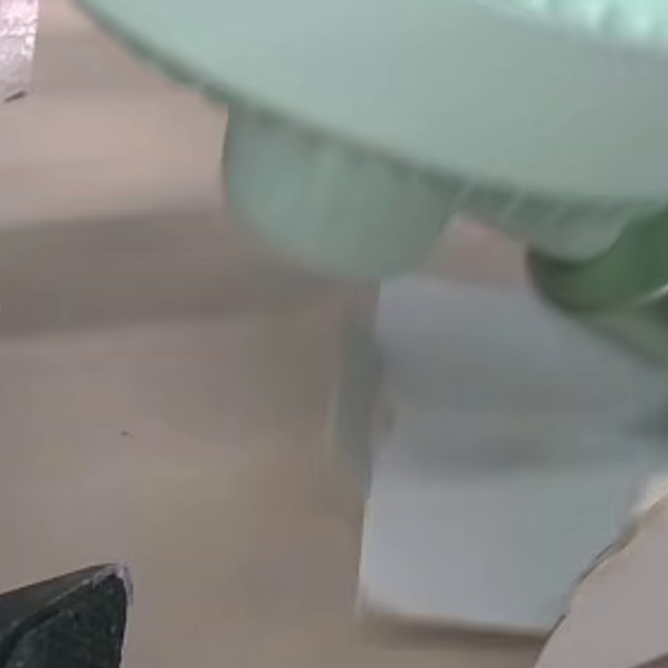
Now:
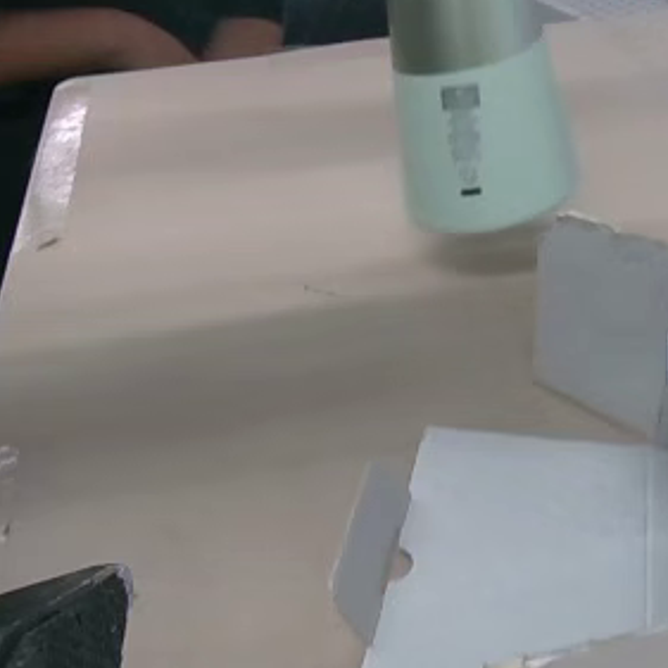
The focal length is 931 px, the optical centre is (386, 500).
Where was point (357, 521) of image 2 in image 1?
[335, 371]
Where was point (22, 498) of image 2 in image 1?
[9, 344]
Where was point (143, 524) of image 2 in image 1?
[130, 370]
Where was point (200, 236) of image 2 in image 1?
[171, 97]
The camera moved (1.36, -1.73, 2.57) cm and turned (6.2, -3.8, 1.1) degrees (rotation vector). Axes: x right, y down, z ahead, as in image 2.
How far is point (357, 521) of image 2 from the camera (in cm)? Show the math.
Match in image 1: (335, 371)
Lens distortion: small
Corrected for the turn = (335, 371) rotated by (-6.2, 3.8, -1.1) degrees = (396, 473)
Shift in y = 473 - 521 = -48 px
Pixels from centre = 473 - 500 = -27 px
Depth = (focal length * move down - pixels from centre * move ahead) / shift = (931 * (-1.73) - (-27) * 2.57) / (-48) = (-1610.63 - (-69.39)) / (-48) = -1541.24 / (-48) = 32.1 cm
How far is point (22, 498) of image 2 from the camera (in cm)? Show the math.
Match in image 1: (9, 344)
Lens distortion: small
Corrected for the turn = (9, 344) rotated by (-6.2, 3.8, -1.1) degrees = (81, 455)
Shift in x = 81 - 22 = 59 px
Pixels from centre = 81 - 386 = -305 px
Depth = (focal length * move right - pixels from centre * move ahead) / shift = (931 * 1.36 - (-305) * 2.57) / 59 = (1266.16 - (-783.85)) / 59 = 2050.01 / 59 = 34.7 cm
